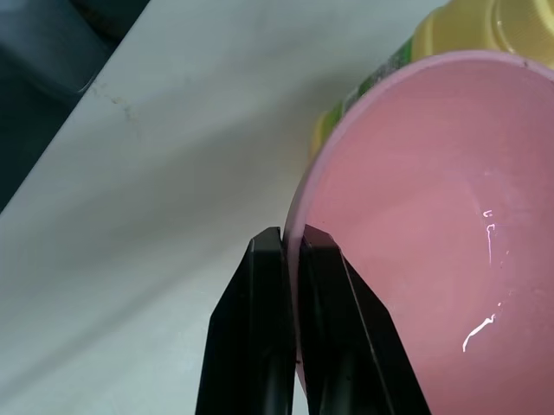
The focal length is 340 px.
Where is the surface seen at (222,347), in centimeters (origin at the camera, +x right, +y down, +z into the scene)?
(-0.9, 2.6, 6.2)

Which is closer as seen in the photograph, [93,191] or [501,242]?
[501,242]

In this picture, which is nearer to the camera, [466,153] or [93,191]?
[466,153]

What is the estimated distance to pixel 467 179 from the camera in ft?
0.481

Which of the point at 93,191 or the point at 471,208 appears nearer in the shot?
the point at 471,208

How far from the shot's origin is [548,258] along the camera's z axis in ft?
0.475

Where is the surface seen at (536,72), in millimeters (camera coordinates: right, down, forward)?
(79, -40, 100)

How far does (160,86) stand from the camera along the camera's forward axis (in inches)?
9.54

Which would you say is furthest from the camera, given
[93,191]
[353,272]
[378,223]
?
[93,191]

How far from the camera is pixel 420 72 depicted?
0.289ft

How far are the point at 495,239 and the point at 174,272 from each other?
18.3 centimetres

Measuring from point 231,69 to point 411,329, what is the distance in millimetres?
215

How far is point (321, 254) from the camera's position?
0.249 ft

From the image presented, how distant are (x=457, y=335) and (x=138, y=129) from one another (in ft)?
0.726

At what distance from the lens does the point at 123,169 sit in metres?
0.226

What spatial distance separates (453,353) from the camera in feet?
0.477

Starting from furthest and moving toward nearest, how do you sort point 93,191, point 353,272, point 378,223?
point 93,191, point 378,223, point 353,272

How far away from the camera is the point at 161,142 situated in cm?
23.6

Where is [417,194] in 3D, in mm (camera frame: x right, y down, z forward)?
(60, -5, 140)

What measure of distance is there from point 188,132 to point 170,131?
0.012 meters

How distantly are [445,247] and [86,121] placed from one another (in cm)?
22.6

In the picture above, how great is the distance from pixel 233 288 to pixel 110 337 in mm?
180

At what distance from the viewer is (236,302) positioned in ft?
0.226
